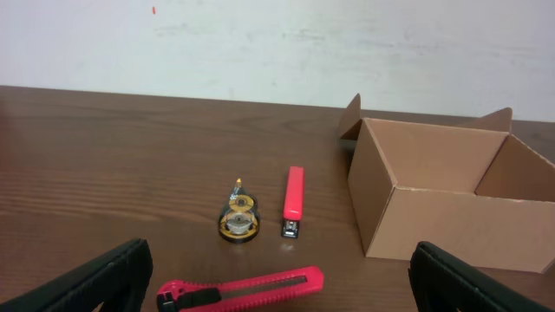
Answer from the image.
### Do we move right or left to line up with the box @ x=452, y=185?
My answer: right.

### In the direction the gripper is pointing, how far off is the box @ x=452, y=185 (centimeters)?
27 cm ahead.

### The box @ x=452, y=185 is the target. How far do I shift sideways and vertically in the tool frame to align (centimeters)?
Go 25 cm right and 14 cm down.

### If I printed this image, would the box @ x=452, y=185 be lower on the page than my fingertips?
No.

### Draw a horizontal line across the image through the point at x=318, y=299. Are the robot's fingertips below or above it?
In the image, the robot's fingertips are above the point at x=318, y=299.

